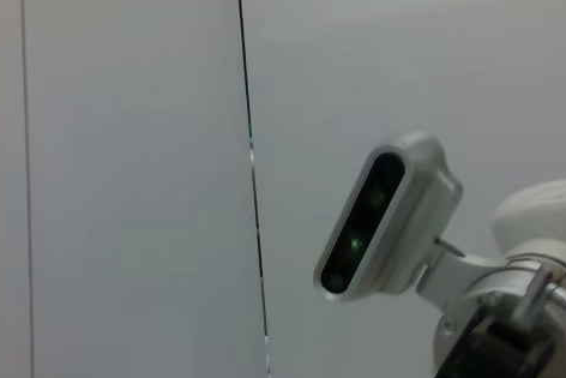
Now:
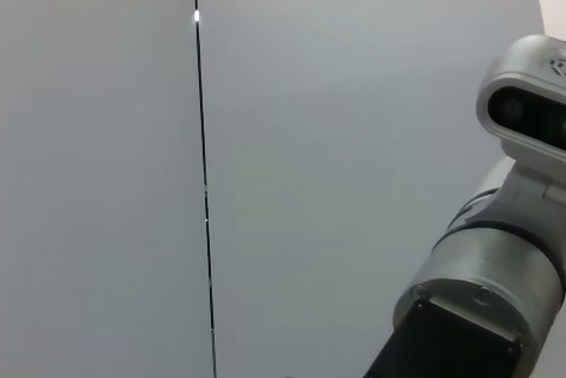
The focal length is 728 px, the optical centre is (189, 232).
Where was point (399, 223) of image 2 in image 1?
[457, 159]
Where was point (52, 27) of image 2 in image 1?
out of view
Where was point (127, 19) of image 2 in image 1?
out of view
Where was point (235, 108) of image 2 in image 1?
[282, 47]
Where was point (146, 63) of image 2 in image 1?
[191, 3]
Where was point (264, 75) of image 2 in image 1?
[312, 10]
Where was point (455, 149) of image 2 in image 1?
[515, 79]
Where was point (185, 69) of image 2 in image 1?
[229, 8]
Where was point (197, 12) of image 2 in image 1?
out of view
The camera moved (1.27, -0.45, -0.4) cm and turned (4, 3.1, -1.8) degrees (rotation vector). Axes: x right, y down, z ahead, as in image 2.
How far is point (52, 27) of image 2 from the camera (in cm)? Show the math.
In image 1: out of view, so can't triangulate
Depth by eye ≈ 65.2 cm
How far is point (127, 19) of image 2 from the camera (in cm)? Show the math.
In image 1: out of view, so can't triangulate
Depth by eye ≈ 78.1 cm
